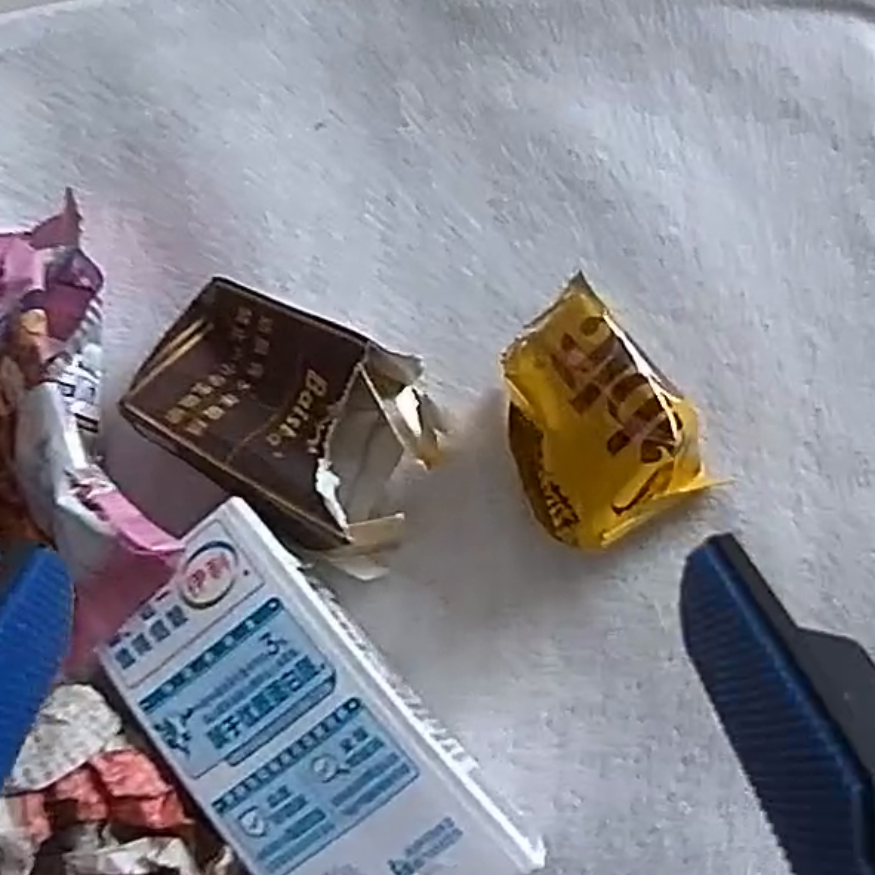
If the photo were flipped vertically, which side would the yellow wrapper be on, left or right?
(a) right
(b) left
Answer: (a) right
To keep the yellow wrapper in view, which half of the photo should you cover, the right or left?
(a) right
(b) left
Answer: (b) left
